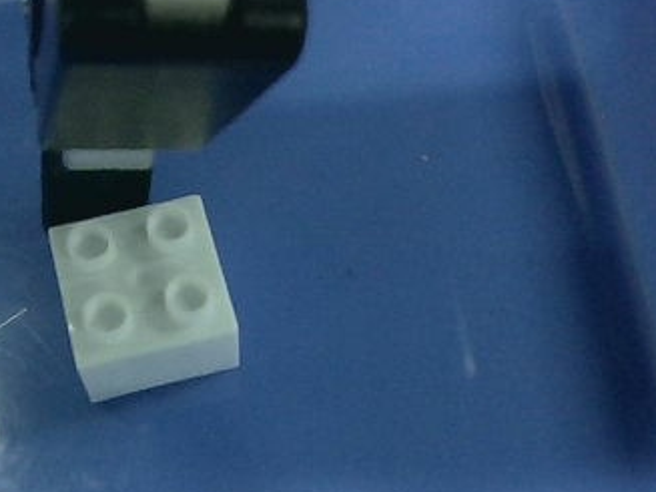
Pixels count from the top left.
| range offset pixel 257,366 behind pixel 63,145 | 5.8 centimeters |
| range offset pixel 538,93 behind pixel 340,488 | 5.2 centimeters |
| measured depth of pixel 149,416 | 19.0 centimeters |
| pixel 380,468 distance from lens | 18.9 centimeters |
| measured depth of pixel 303,366 | 19.8 centimeters |
| true distance pixel 257,366 to pixel 538,93 | 9.9 centimeters |
